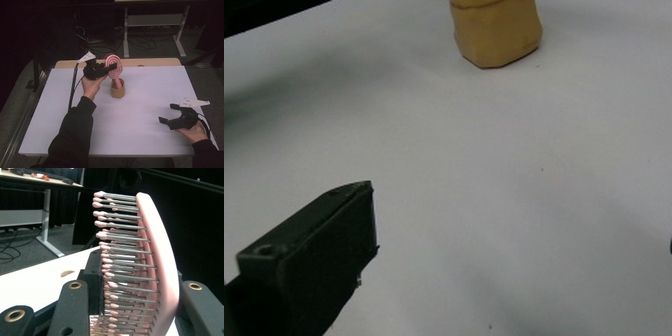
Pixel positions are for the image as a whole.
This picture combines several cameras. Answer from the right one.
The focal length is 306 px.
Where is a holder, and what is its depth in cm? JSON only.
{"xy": [496, 32], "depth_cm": 26.4}
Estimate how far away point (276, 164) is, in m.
0.25
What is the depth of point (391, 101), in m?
0.28
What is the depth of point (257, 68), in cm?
39.1
